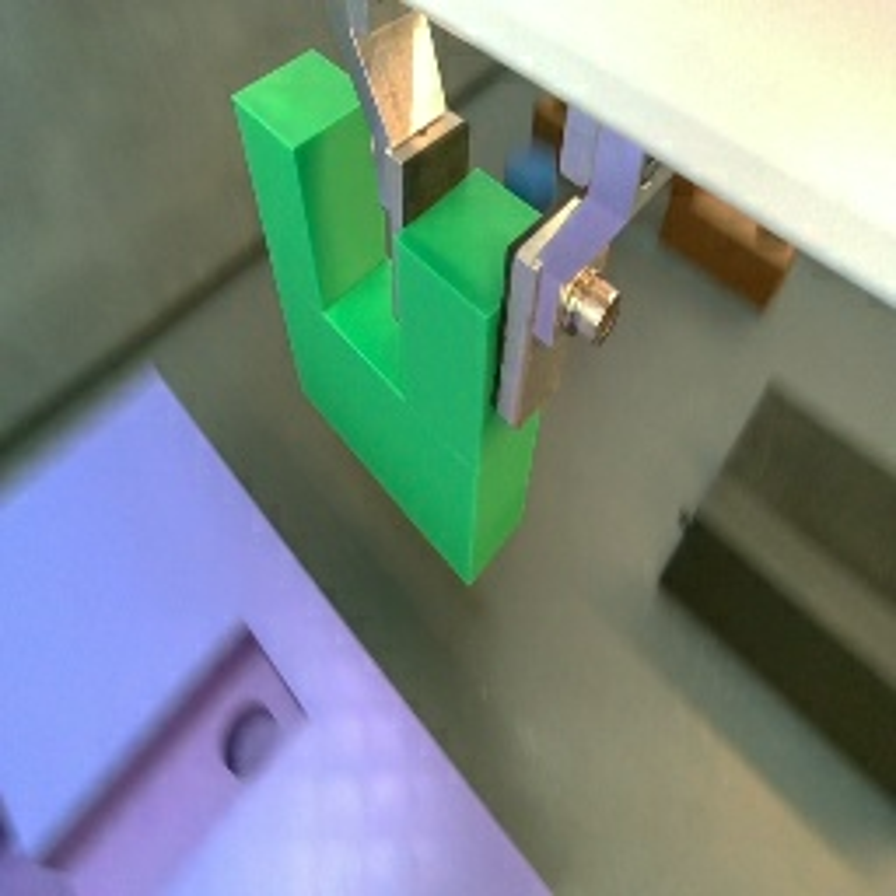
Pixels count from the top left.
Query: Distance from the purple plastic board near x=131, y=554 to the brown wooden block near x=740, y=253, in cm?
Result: They're about 33.3 centimetres apart.
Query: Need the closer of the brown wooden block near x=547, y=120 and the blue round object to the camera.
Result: The blue round object is the nearer one.
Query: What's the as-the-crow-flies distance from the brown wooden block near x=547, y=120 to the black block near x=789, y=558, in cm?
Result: Close to 25.6 centimetres.
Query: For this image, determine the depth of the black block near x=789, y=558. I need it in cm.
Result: It's roughly 24.8 centimetres from the lens.
